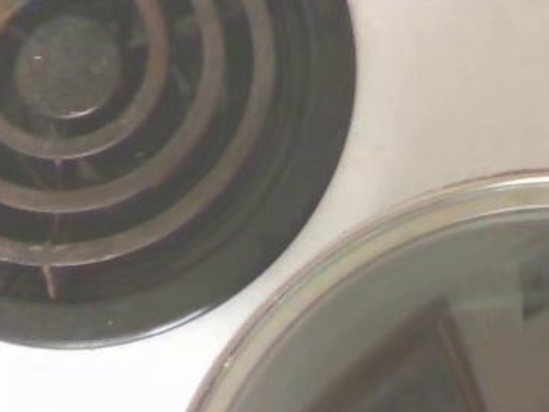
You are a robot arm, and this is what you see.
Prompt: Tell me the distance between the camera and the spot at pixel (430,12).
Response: Approximately 33.1 cm.

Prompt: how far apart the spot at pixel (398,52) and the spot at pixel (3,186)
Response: roughly 14.6 cm

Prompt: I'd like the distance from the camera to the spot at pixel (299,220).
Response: That's 32.0 cm.

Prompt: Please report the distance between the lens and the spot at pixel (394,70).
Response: Roughly 32.9 cm from the viewpoint.

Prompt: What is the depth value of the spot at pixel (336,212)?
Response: The camera is 32.2 cm from the spot at pixel (336,212).

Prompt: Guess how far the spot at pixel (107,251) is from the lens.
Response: 32.1 cm.

